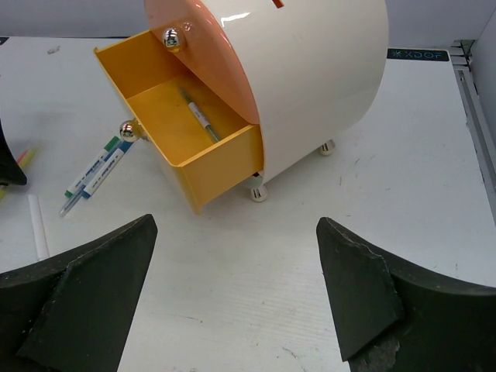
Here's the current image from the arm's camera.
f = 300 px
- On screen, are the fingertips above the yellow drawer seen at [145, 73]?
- No
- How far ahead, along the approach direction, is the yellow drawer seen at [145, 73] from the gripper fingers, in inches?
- 11.3 inches
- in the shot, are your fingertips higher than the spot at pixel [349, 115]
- No
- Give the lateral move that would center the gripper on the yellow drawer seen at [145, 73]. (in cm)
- Left by 13.1 centimetres
